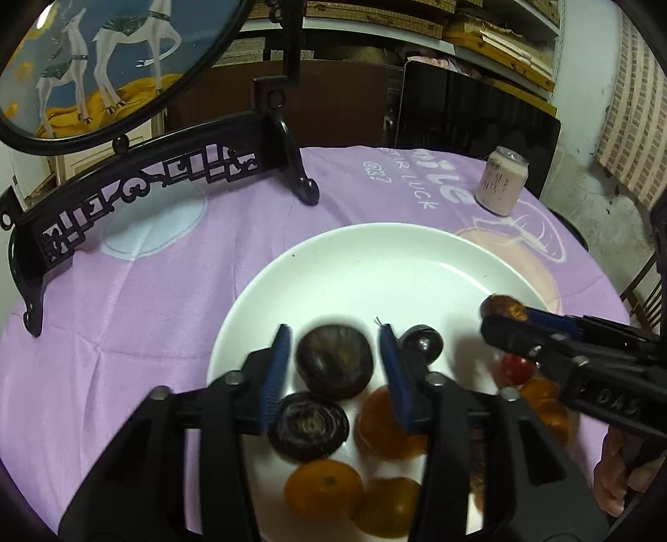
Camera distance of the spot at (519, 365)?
~0.129 meters

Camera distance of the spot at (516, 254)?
~0.255 meters

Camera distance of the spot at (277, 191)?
~0.301 meters

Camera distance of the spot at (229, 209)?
~0.269 meters

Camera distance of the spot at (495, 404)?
~0.061 meters

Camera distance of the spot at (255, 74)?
~0.685 meters

